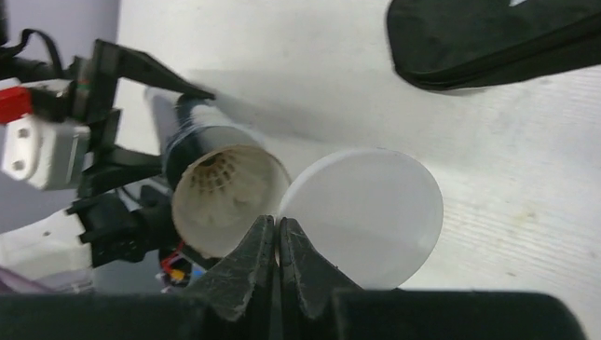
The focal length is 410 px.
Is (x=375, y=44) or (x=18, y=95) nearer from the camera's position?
(x=18, y=95)

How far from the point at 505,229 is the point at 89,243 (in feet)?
1.43

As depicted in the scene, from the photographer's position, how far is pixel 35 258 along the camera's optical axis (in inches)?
17.04

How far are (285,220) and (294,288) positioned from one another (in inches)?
2.14

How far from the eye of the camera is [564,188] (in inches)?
11.79

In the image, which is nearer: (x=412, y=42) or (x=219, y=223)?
(x=219, y=223)

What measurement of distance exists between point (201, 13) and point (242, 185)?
39.2 centimetres

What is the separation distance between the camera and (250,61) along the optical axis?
0.50m

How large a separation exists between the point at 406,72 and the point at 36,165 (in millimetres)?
287

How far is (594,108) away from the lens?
0.938 feet

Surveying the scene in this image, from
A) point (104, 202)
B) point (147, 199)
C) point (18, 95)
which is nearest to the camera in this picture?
point (18, 95)

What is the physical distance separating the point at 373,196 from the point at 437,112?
0.23 metres

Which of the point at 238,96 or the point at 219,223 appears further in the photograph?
the point at 238,96

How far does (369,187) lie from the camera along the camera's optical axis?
5.90 inches

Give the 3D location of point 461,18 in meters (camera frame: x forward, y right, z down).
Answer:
(0.327, 0.128, -0.121)

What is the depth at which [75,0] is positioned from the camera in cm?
65.8

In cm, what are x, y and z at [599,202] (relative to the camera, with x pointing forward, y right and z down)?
(28.7, 20.8, 2.3)

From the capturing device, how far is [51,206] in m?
0.76

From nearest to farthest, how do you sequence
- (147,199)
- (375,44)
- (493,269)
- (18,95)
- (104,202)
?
(18,95)
(493,269)
(375,44)
(104,202)
(147,199)

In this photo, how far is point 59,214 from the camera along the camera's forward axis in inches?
18.68

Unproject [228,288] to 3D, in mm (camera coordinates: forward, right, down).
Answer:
(79, -14, 23)

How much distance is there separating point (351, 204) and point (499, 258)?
0.769 ft

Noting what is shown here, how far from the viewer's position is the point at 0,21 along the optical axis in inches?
10.80
